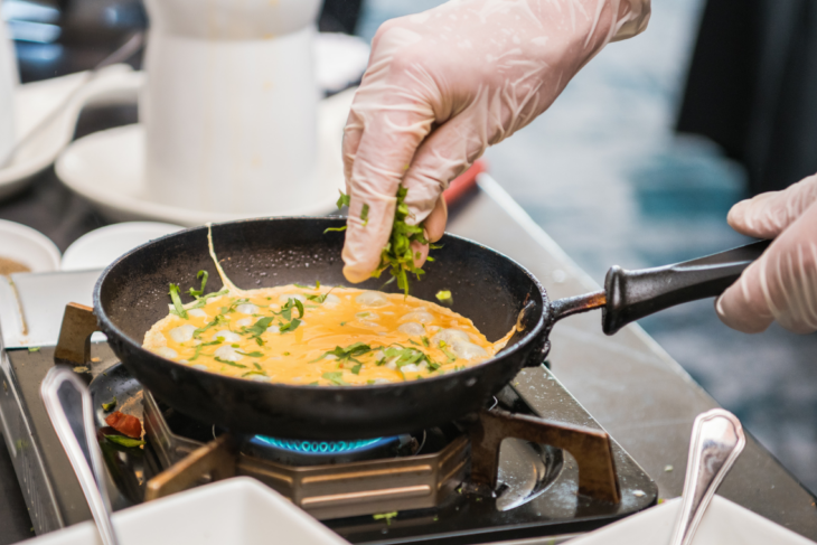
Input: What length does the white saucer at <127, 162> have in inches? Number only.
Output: 7.9
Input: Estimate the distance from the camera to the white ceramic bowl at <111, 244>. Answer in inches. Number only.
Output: 29.7
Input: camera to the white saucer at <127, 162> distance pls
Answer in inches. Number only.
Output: 34.7
